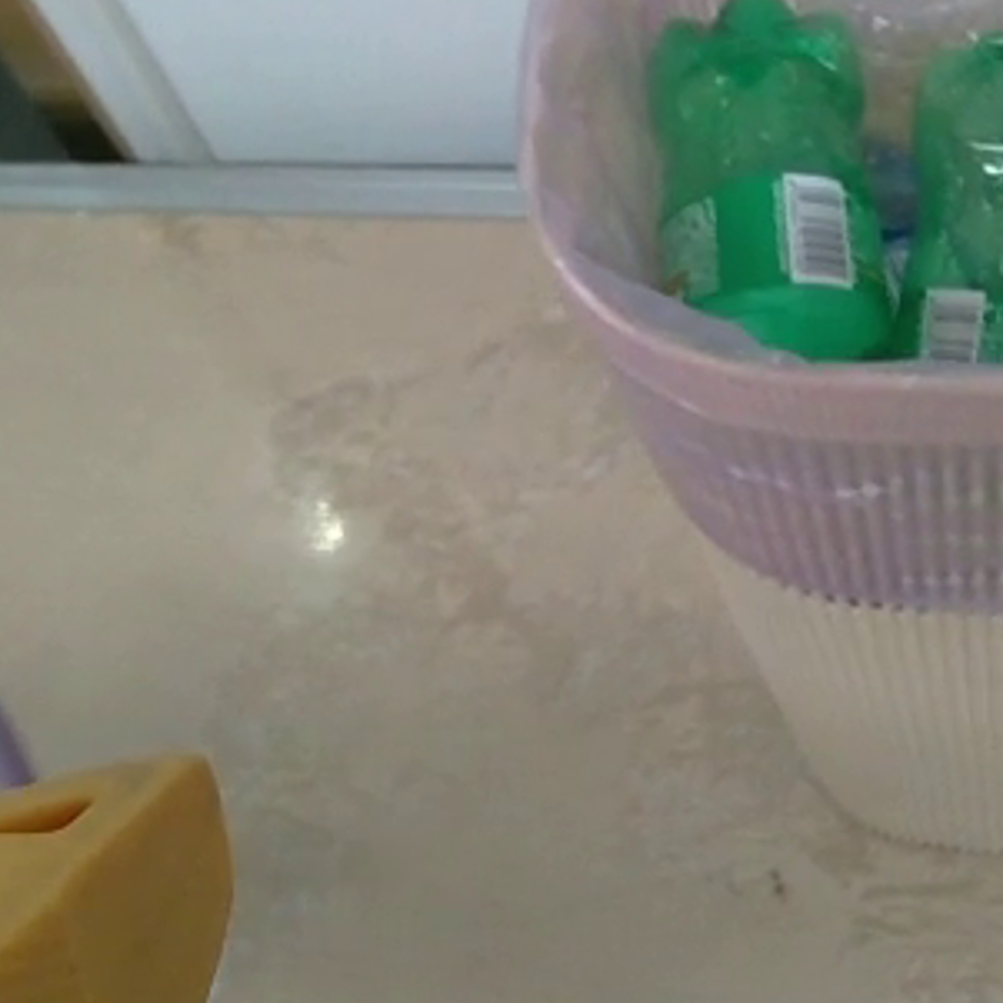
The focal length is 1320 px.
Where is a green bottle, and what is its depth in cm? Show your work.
Position in the image: (761, 98)
Edge pixels: (665, 181), (864, 167)
Size in the image = √((864 - 665)² + (181 - 167)²) = 199 px
Physical size ≈ 5.4 cm
Distance from the camera = focal length · physical size / size in the image = 1320 · 5.4 / 199 = 35.8 cm
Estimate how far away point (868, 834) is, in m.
0.48
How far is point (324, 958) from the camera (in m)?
0.49
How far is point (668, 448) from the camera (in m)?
0.29
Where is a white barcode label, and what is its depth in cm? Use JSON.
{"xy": [818, 234], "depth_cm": 33.4}
